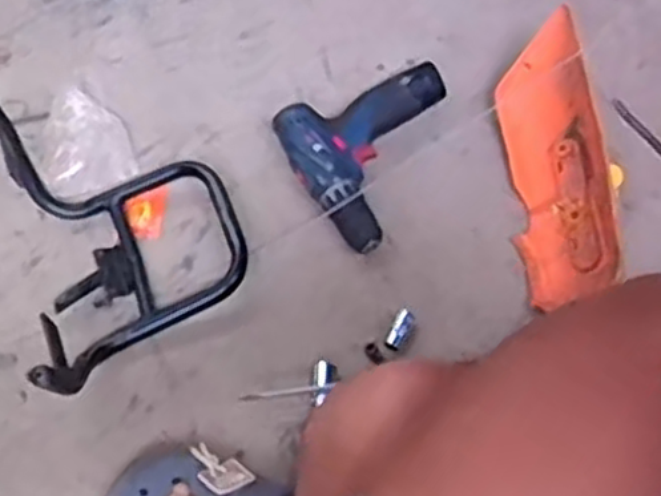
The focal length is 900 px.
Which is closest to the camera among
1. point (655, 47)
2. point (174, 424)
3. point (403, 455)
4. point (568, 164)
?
point (403, 455)

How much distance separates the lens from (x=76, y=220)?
0.95 meters

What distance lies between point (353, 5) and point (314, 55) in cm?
8.6

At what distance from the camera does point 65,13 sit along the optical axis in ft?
3.61

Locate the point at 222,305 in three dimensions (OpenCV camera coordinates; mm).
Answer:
(-109, 58, 909)

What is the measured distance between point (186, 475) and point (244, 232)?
0.28m

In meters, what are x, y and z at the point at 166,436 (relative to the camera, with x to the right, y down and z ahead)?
(-0.155, 0.179, 0.848)

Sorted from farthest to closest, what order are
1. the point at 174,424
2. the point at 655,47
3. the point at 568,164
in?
the point at 655,47 → the point at 568,164 → the point at 174,424

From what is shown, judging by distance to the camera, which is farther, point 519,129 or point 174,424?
point 519,129

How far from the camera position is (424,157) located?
0.97m

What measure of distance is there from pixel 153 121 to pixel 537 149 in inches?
16.68

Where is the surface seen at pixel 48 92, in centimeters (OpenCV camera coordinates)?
(-32.9, -18.1, 104.7)

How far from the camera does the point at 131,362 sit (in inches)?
34.96

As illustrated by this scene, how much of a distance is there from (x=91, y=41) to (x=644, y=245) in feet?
2.20

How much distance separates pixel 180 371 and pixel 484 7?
1.839 ft

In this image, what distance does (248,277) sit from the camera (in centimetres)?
91.8

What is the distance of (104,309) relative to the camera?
90.9 centimetres

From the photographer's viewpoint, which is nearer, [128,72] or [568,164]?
[568,164]

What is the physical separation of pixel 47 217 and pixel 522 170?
0.51m

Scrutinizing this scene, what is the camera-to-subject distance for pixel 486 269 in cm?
91.9

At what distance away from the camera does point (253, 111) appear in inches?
40.06

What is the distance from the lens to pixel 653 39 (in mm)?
1048

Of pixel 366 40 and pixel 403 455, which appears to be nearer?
pixel 403 455
